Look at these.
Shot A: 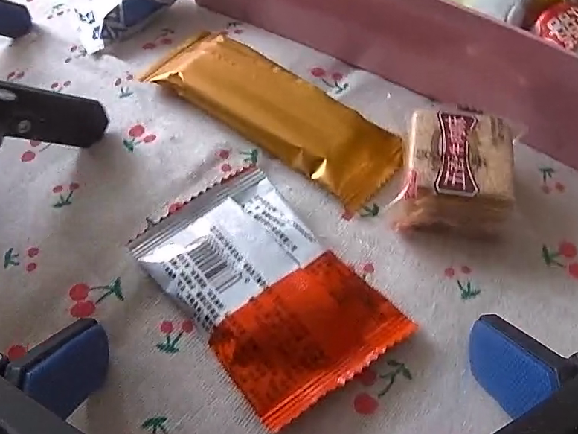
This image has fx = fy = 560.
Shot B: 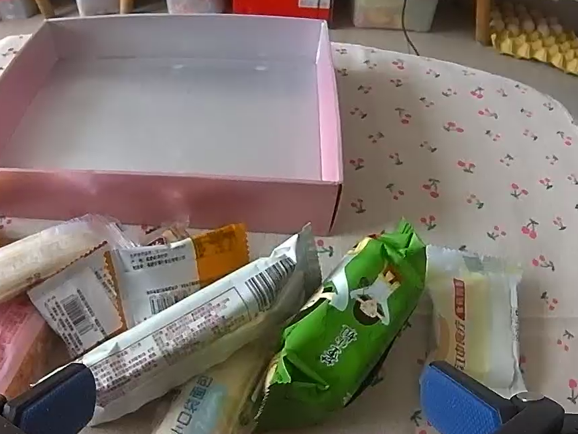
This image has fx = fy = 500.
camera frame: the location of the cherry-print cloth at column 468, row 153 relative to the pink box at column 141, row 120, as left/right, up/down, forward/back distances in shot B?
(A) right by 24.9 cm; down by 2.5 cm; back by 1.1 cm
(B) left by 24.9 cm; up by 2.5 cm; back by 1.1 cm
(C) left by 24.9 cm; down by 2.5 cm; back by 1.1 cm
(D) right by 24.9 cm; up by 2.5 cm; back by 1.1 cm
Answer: (A)
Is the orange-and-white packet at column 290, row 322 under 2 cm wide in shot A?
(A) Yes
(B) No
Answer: (B)
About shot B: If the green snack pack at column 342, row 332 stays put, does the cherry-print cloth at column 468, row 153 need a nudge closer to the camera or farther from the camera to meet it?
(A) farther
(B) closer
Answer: (B)
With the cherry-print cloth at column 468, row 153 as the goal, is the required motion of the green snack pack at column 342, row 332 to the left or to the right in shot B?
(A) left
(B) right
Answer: (B)
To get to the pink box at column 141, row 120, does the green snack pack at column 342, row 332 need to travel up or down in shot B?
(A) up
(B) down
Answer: (A)
